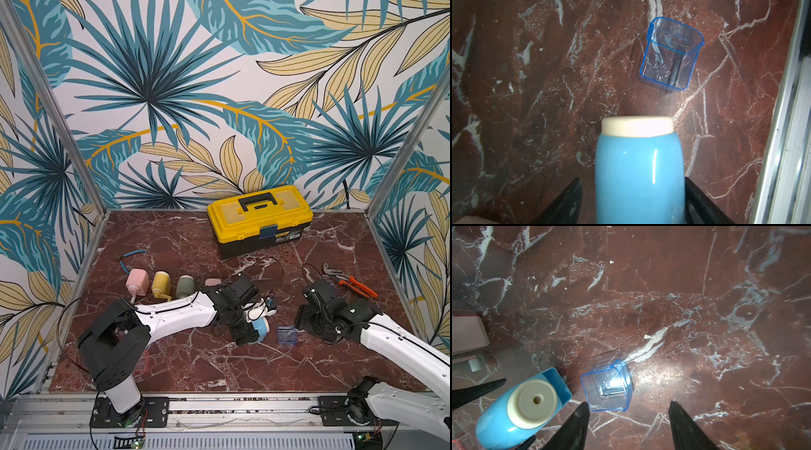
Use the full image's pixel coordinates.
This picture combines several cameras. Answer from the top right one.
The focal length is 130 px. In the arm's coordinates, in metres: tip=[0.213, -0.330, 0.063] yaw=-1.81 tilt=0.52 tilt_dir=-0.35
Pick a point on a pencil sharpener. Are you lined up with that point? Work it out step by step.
Pencil sharpener: pixel (639, 164)
Where the gripper would land: (631, 182)
Gap right in the image ≈ 0.003 m
Gap up in the image ≈ 0.023 m
Image right, in the arm's axes = (cos(yaw), sin(yaw)) = (cos(-1.81), sin(-1.81)) = (-0.237, -0.972)
Image up, in the arm's axes = (-sin(yaw), cos(yaw)) = (0.972, -0.237)
Move = gap right × image right + gap up × image up = 0.003 × (-0.237, -0.972) + 0.023 × (0.972, -0.237) = (0.022, -0.008) m
New position = tip + move = (0.213, -0.330) + (0.022, -0.008) = (0.235, -0.338) m
Distance to move = √(0.022² + (-0.008)²) = 0.023 m
Lined up (within 0.02 m)? 0.023 ≥ 0.02, so no
